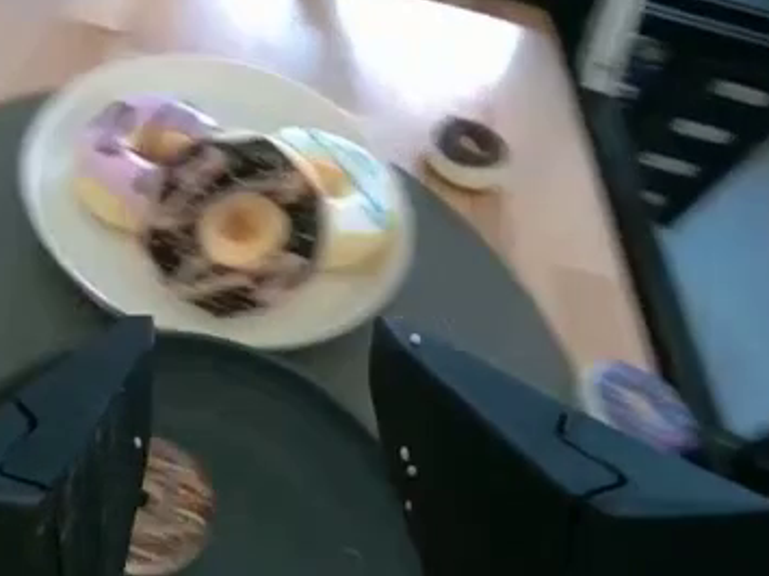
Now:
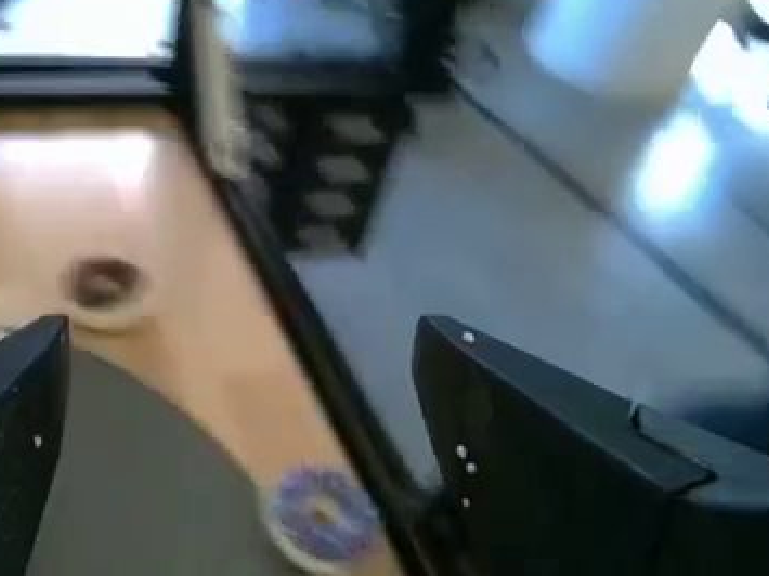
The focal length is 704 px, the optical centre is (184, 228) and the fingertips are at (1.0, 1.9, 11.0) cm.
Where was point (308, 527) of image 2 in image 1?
[624, 410]
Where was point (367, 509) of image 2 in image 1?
[681, 419]
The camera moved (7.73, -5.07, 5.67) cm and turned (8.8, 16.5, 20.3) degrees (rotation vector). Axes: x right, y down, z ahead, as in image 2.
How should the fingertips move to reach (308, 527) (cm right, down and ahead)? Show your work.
Same point in image 1: (624, 410)
Lens distortion: small
Corrected for the turn = (624, 410) rotated by (-8.8, -16.5, -20.3) degrees = (440, 379)
Shift in y = 379 − 527 = -148 px
Pixels from centre = 379 − 228 = 151 px
Depth = (focal length × move down − pixels from centre × move ahead) ÷ shift = (704 × (-5.07) − 151 × 5.67) ÷ (-148) = (-3569.28 − 856.17) ÷ (-148) = -4425.45 ÷ (-148) = 29.9 cm
Right of the camera = (x − centre x) × depth ÷ focal length = (308 − 184) × 29.9 ÷ 704 = 5.3 cm
Down from the camera = (y − centre y) × depth ÷ focal length = (527 − 228) × 29.9 ÷ 704 = 12.7 cm
Offset = (right, down, depth) − fingertips = (5.3, 12.7, 29.9) − (1.0, 1.9, 11.0) = (4.3, 10.8, 18.9) cm
Between the fingers? no
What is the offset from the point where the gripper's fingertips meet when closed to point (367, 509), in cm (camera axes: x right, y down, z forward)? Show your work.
Same point in image 1: (681, 419)
Lens distortion: small
Corrected for the turn = (681, 419) rotated by (-8.8, -16.5, -20.3) degrees = (483, 367)
Shift in y = 367 − 509 = -142 px
Pixels from centre = 367 − 228 = 139 px
Depth = (focal length × move down − pixels from centre × move ahead) ÷ shift = (704 × (-5.07) − 139 × 5.67) ÷ (-142) = (-3569.28 − 788.13) ÷ (-142) = -4357.41 ÷ (-142) = 30.7 cm
Right of the camera = (x − centre x) × depth ÷ focal length = (367 − 184) × 30.7 ÷ 704 = 8.0 cm
Down from the camera = (y − centre y) × depth ÷ focal length = (509 − 228) × 30.7 ÷ 704 = 12.3 cm
Offset = (right, down, depth) − fingertips = (8.0, 12.3, 30.7) − (1.0, 1.9, 11.0) = (7.0, 10.4, 19.7) cm
Between the fingers? no
